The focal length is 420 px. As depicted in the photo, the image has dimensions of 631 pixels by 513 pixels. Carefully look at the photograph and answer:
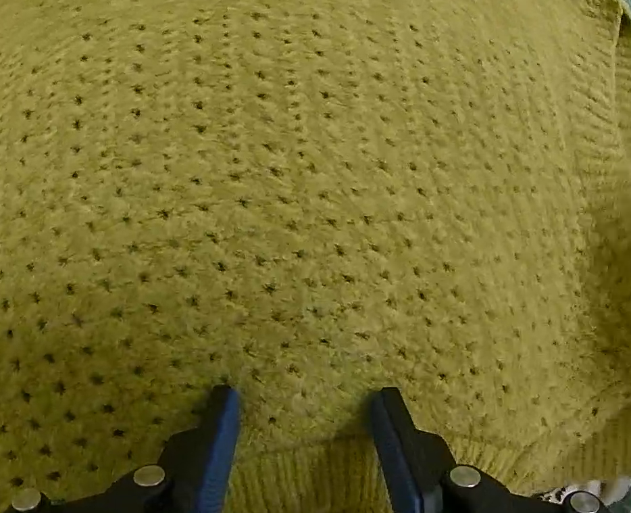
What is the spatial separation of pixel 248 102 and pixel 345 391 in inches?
3.66

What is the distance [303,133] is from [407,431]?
0.300 feet

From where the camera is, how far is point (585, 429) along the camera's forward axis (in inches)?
5.23

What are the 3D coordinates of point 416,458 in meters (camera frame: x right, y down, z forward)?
(0.023, 0.045, 0.084)

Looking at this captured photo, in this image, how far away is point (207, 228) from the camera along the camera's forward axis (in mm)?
115

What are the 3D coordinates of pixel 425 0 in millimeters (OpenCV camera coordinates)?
(49, -112, 153)

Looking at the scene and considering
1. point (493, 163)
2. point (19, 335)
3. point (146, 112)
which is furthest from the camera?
point (493, 163)

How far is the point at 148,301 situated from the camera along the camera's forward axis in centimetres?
10.7

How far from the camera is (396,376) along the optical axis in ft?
0.40

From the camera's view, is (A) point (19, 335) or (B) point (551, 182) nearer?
(A) point (19, 335)

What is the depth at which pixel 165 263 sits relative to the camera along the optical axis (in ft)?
0.36

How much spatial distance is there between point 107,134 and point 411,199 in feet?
0.32

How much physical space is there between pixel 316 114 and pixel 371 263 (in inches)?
2.00

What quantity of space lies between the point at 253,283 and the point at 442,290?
0.196 ft

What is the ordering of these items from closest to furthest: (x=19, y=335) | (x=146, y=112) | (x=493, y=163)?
(x=19, y=335) < (x=146, y=112) < (x=493, y=163)

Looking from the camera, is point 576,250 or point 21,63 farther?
point 576,250

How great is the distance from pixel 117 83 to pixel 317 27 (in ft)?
0.24

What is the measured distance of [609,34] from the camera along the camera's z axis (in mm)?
201

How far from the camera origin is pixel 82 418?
0.315 feet

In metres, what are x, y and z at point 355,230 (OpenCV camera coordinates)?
(0.012, -0.008, 0.125)

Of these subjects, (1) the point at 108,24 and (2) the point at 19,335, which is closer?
(2) the point at 19,335

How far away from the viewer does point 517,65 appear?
0.16m

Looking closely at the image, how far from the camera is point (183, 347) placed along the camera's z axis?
0.11 meters
